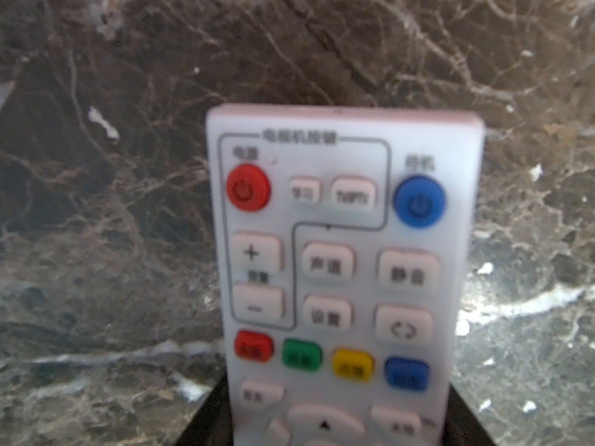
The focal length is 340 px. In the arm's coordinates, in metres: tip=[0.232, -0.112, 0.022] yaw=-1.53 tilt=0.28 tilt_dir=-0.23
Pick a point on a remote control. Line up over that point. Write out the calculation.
Remote control: pixel (345, 189)
Going straight down, the gripper lands at: (327, 387)
Offset right in the picture ≈ 0.001 m
Offset up in the picture ≈ 0.058 m
Picture right, in the arm's axes = (cos(yaw), sin(yaw)) = (cos(-1.53), sin(-1.53)) = (0.041, -0.999)
Picture up, in the arm's axes = (-sin(yaw), cos(yaw)) = (0.999, 0.041)
Move = offset right × picture right + offset up × picture up = 0.001 × (0.041, -0.999) + 0.058 × (0.999, 0.041) = (0.058, 0.001) m
Goal = tip + move = (0.232, -0.112) + (0.058, 0.001) = (0.290, -0.111) m
Distance to move = √(0.058² + 0.001²) = 0.058 m
Lined up before the move (within 0.02 m)? 0.058 ≥ 0.02, so no
